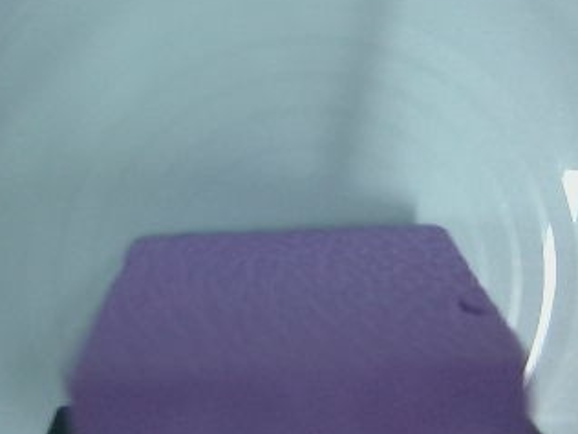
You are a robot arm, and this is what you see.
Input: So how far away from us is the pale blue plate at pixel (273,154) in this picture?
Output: Approximately 17.8 centimetres
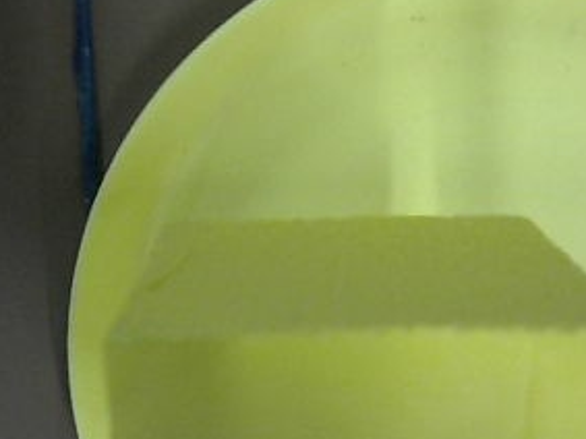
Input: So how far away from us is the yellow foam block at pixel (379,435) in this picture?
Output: Approximately 10.8 centimetres
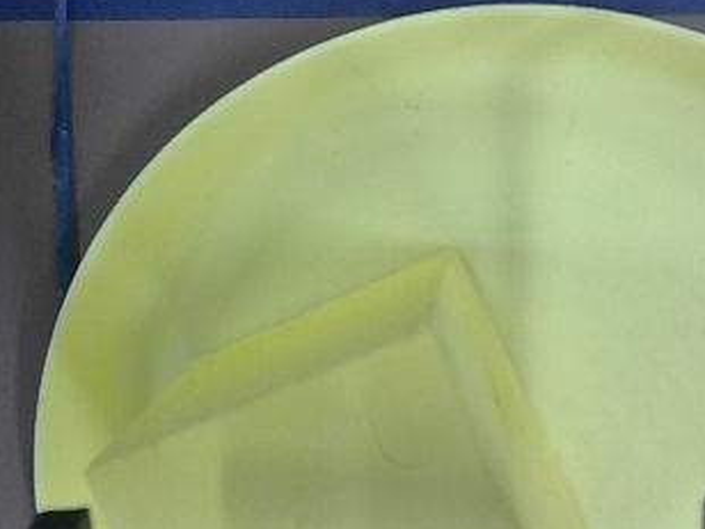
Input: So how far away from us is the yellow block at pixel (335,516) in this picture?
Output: Approximately 17.0 centimetres
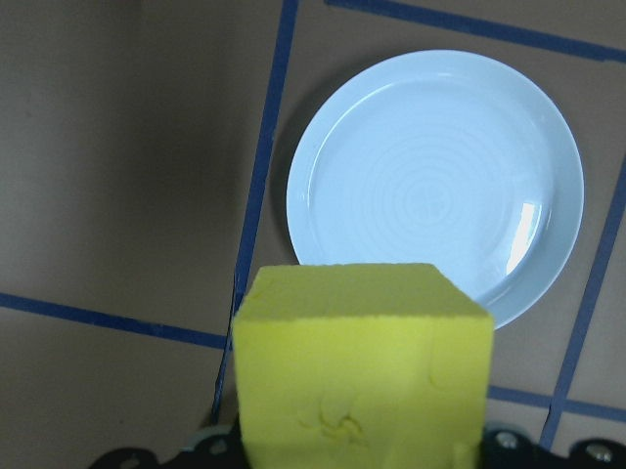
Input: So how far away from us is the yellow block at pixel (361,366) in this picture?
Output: Approximately 10.6 centimetres
